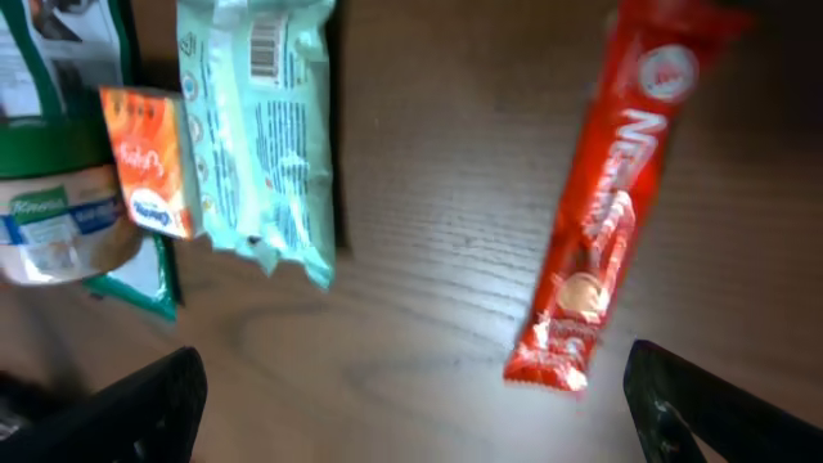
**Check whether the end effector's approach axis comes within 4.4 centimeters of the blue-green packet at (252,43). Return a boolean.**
false

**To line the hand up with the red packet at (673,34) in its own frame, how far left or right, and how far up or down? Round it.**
right 7 centimeters / up 7 centimeters

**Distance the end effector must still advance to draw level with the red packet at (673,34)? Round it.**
~6 centimeters

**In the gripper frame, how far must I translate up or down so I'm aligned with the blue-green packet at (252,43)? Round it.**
up 7 centimeters

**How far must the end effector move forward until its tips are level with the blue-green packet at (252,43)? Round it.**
~11 centimeters

